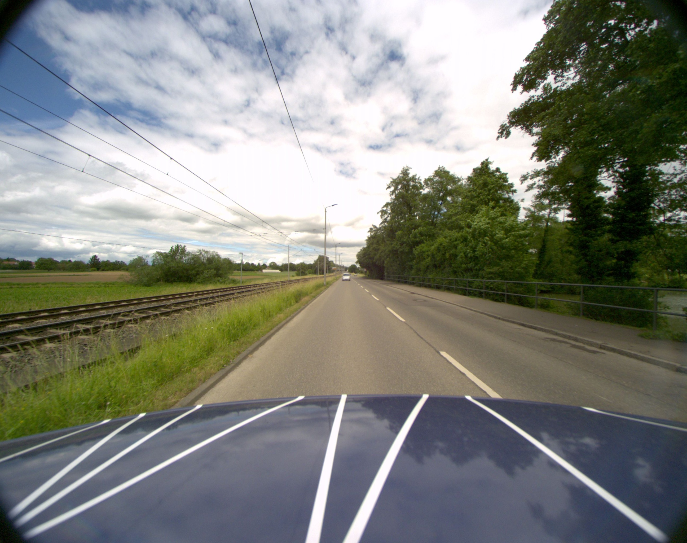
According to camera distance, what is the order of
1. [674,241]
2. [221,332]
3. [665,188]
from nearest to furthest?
[221,332]
[665,188]
[674,241]

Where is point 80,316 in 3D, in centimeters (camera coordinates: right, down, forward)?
(-996, 161, 909)

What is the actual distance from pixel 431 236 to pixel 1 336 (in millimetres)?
31628

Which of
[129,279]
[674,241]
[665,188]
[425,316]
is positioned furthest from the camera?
[129,279]

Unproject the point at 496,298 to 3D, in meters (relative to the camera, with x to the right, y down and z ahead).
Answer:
(8.85, 1.42, 14.11)

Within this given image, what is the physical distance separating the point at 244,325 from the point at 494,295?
13916mm

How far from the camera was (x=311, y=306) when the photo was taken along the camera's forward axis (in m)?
12.5

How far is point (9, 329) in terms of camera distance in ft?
23.5

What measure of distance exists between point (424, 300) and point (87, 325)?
14.9 metres

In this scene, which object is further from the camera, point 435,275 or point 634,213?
point 435,275

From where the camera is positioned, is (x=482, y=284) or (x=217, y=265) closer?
(x=482, y=284)

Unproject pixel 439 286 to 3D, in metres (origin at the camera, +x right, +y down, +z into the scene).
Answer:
(8.26, 1.09, 21.00)

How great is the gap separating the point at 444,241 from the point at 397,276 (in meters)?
21.4

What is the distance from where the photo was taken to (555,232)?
39.6m

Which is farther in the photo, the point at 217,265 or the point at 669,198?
the point at 217,265

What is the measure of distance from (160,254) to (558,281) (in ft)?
269

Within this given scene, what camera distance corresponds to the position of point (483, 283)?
14.7m

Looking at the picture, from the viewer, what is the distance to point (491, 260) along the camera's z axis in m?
14.8

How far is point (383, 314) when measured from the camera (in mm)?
9512

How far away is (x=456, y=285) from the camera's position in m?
17.8

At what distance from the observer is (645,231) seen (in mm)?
11210

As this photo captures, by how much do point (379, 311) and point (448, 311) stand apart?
3.06m

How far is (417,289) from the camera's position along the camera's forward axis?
2270 cm
